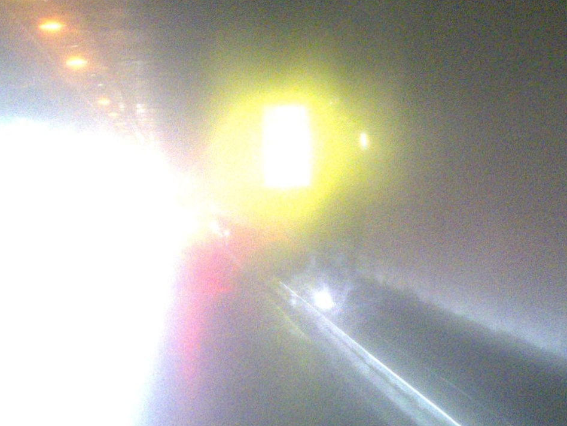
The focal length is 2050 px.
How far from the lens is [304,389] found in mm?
74158

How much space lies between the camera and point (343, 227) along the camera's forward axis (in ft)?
244

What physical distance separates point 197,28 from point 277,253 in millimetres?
8561

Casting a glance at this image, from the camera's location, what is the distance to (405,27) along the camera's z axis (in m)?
74.0

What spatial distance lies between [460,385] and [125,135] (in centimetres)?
1499

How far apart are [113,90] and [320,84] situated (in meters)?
7.50

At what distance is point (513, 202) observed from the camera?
74017 mm

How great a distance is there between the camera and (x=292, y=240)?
244ft

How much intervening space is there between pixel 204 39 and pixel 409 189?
9169 millimetres

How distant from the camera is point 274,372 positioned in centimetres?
7418

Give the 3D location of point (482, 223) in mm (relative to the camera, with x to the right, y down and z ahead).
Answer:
(7167, 375, 73984)

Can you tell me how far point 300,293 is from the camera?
244 feet

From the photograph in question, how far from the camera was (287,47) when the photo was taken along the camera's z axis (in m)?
74.2

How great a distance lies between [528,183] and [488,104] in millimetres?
3127

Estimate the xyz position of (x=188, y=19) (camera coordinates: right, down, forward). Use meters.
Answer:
(-3.42, -6.94, 74.06)

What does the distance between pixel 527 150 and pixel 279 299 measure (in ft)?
33.9

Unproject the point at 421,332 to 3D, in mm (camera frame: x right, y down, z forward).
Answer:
(4953, 4274, 74060)

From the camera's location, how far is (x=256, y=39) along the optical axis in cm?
7413
